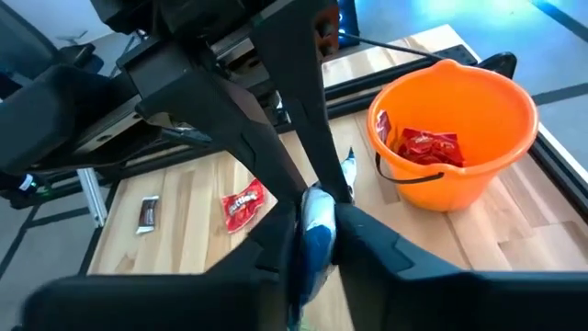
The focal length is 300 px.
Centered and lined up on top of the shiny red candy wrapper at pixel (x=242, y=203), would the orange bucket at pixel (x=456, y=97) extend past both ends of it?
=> yes
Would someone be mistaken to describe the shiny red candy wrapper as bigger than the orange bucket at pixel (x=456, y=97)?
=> yes
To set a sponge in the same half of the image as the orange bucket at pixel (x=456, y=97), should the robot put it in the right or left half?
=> right
